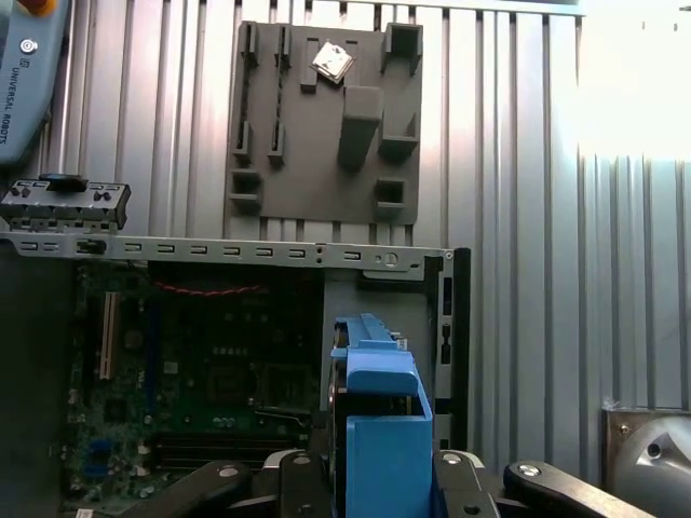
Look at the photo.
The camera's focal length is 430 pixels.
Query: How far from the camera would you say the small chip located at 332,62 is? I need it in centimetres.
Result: About 46 centimetres
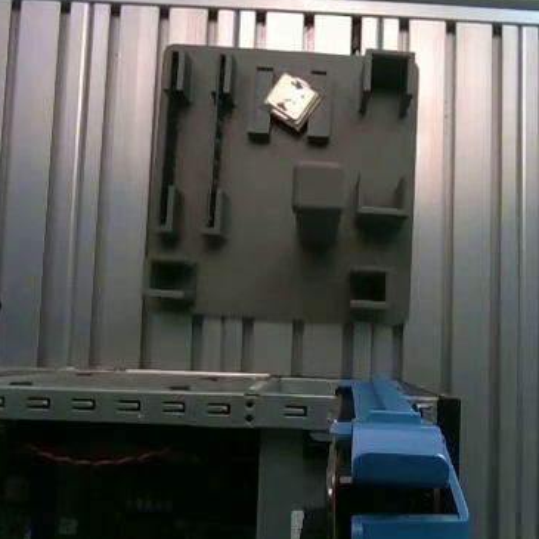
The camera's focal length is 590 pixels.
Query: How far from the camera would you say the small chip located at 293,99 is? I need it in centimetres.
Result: About 46 centimetres
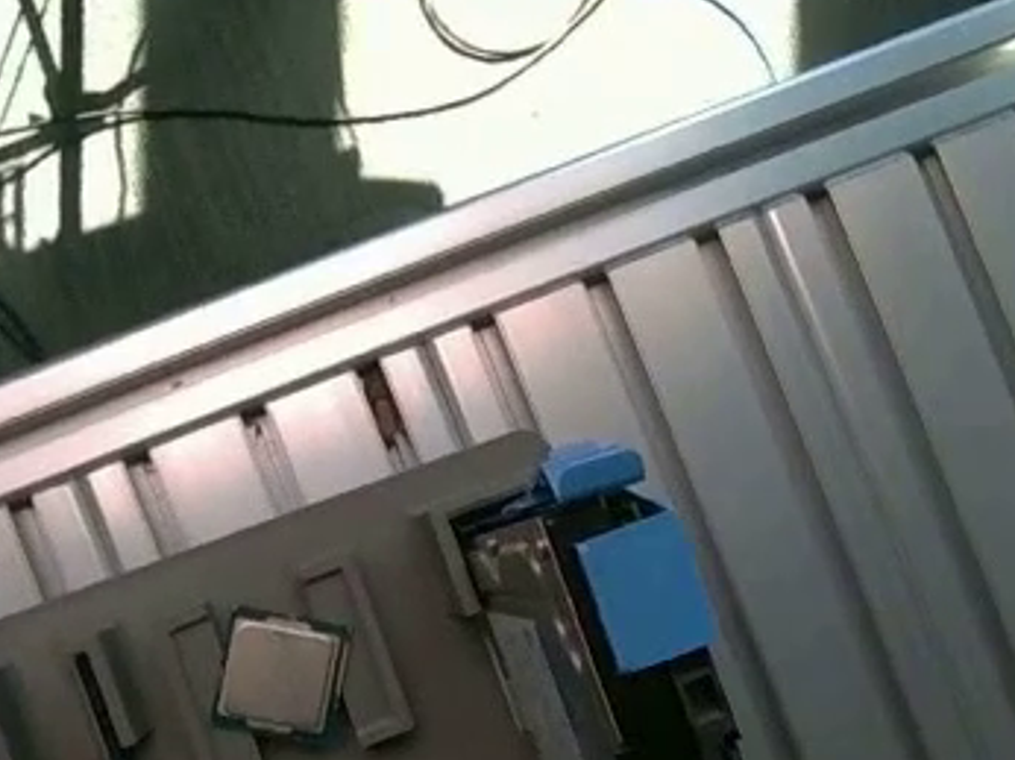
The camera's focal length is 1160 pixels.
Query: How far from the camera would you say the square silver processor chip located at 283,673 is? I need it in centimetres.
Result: About 35 centimetres
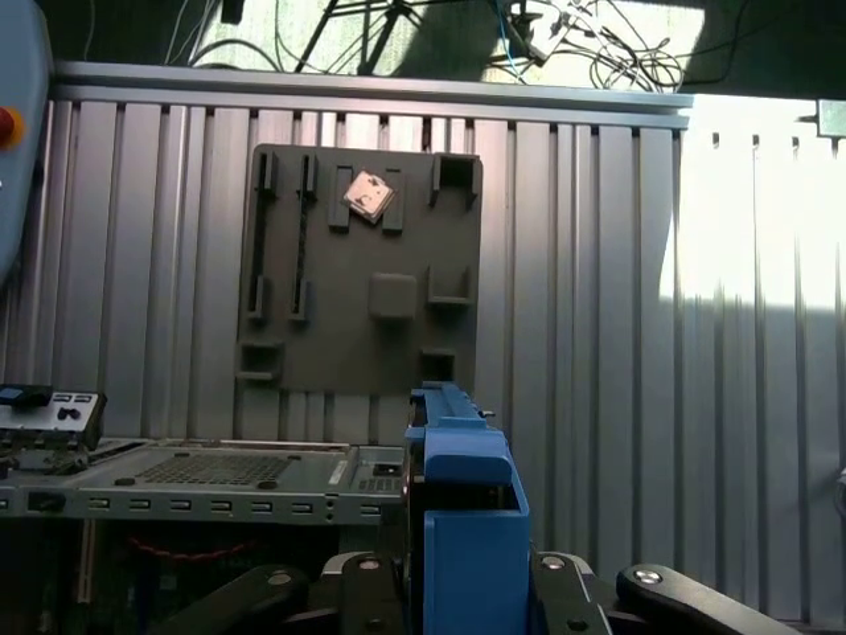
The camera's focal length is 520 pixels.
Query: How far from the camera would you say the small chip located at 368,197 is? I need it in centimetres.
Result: About 46 centimetres
